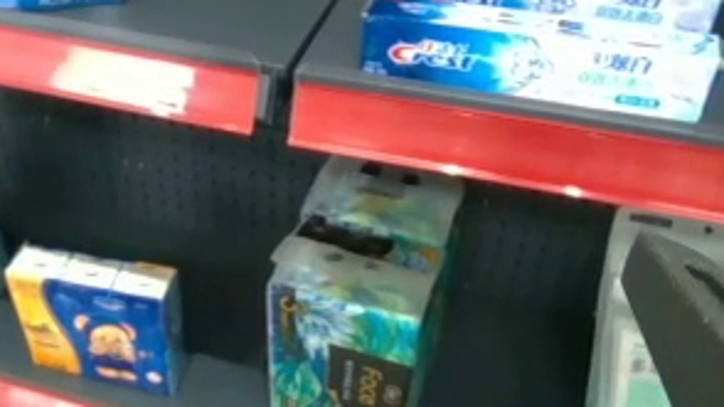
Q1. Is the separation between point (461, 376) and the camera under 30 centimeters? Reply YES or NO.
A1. NO

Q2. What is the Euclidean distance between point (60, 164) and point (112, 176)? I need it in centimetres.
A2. 6.8

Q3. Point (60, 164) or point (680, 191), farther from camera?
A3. point (60, 164)

